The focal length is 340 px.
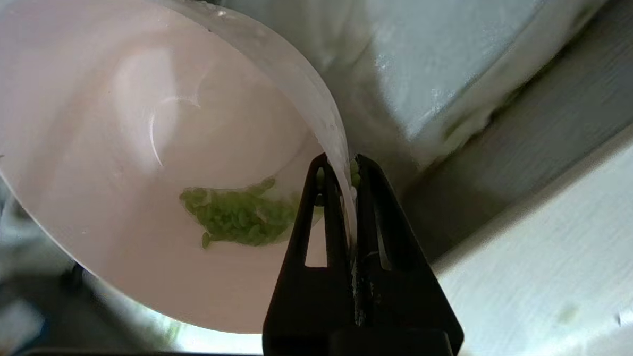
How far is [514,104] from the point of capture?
0.38m

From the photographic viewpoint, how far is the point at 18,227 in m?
0.47

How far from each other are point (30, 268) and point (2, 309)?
7.1cm

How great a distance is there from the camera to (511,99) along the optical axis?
377 mm

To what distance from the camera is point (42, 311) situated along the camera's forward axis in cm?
44.4

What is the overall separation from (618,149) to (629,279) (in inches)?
3.82

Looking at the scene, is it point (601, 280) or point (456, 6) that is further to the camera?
point (456, 6)

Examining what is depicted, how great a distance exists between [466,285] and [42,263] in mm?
558

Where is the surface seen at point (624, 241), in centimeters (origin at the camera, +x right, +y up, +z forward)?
(19.7, -4.1, 22.0)

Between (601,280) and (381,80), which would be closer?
(601,280)

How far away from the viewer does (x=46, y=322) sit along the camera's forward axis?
1.432 feet

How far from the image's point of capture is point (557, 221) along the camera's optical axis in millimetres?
226

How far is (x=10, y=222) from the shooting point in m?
0.47

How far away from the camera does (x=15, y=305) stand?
0.43m

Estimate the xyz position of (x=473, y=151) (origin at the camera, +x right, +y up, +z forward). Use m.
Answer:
(0.189, 0.032, 0.414)

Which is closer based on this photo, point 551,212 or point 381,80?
point 551,212

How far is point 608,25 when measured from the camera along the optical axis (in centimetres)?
32.2

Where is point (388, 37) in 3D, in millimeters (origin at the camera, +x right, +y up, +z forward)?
(84, 165, 405)

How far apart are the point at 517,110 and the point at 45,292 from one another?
64.3 centimetres

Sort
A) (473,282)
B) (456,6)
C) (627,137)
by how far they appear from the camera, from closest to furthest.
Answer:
(627,137)
(473,282)
(456,6)

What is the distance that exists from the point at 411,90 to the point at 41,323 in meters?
0.56

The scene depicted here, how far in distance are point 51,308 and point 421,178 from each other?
531 mm

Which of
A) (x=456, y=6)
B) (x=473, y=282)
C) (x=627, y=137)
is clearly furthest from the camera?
(x=456, y=6)
